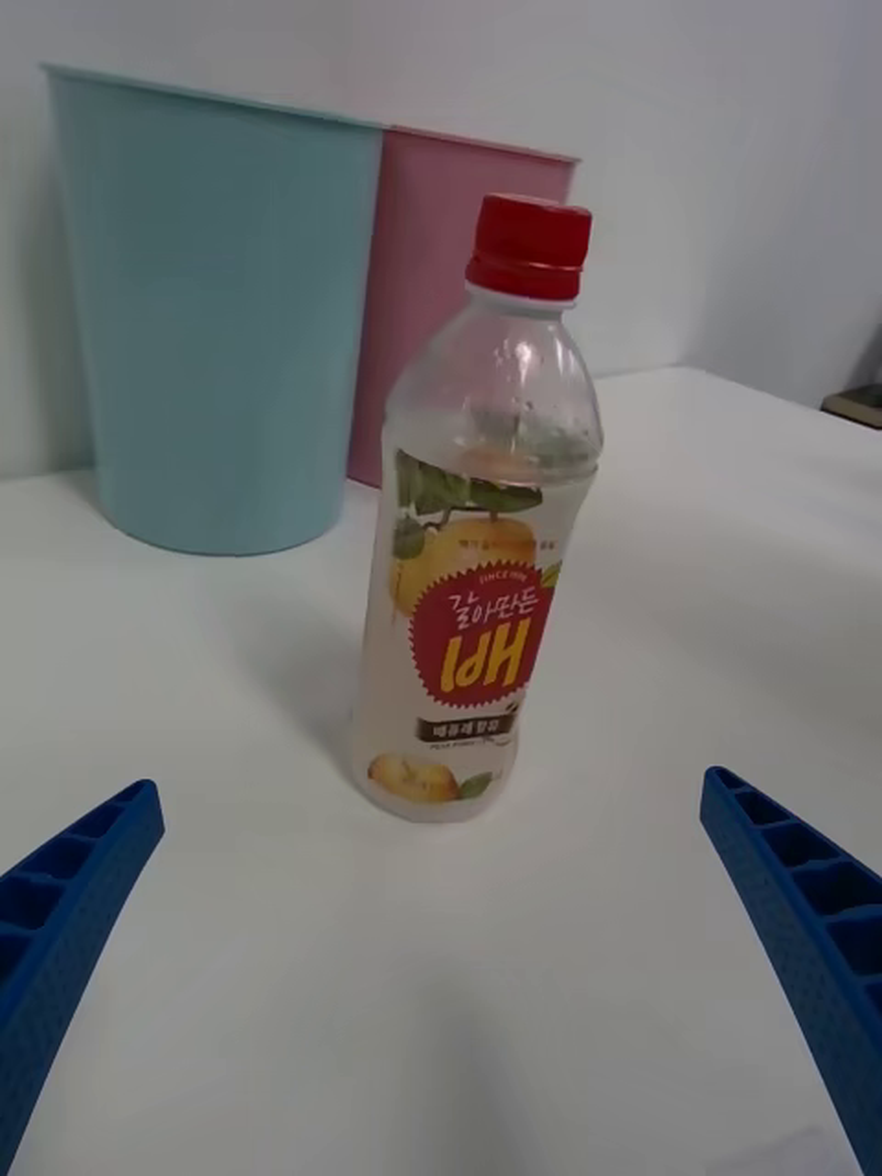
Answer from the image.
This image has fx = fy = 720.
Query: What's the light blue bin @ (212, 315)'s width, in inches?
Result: 5.7 inches.
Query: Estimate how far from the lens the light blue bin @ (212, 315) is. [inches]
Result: 13.5 inches.
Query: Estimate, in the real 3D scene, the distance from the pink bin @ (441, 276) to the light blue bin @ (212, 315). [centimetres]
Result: 15.7 centimetres.
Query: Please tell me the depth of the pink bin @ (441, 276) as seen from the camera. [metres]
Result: 0.438 metres.
